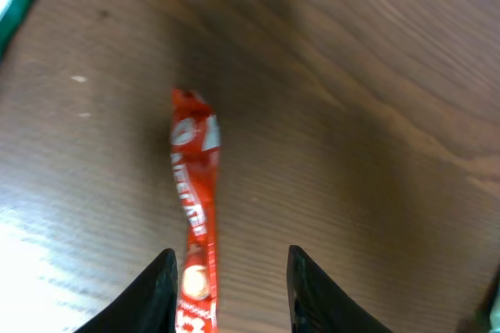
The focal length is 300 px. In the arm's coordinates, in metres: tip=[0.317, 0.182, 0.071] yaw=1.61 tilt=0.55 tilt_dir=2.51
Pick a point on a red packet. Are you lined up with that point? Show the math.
Red packet: at (194, 129)
Where the gripper would land: (177, 225)
Error right in the image ≈ 0.005 m
Error up in the image ≈ 0.053 m
Image right, in the arm's axes = (cos(yaw), sin(yaw)) = (cos(1.61), sin(1.61)) = (-0.039, 0.999)
Image up, in the arm's axes = (-sin(yaw), cos(yaw)) = (-0.999, -0.039)
Move = error right * image right + error up * image up = 0.005 * (-0.039, 0.999) + 0.053 * (-0.999, -0.039) = (-0.053, 0.003) m
New position = tip + move = (0.317, 0.182) + (-0.053, 0.003) = (0.264, 0.185) m
Distance to move = sqrt((-0.053)^2 + 0.003^2) = 0.053 m
Lined up (within 0.02 m)? 0.053 >= 0.02, so no
